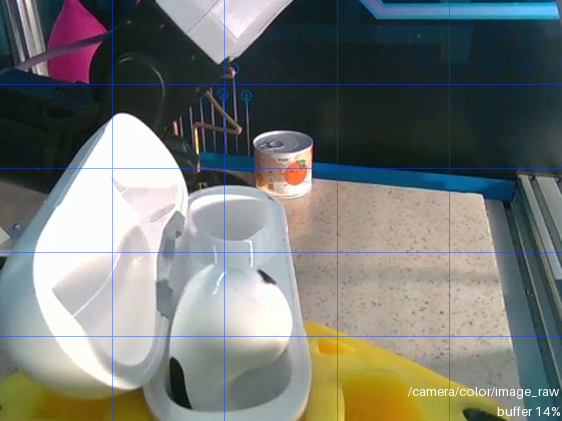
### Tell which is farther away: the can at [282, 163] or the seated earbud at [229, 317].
can

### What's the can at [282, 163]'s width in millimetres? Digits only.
70

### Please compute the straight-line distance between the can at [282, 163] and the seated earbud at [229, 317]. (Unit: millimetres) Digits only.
557

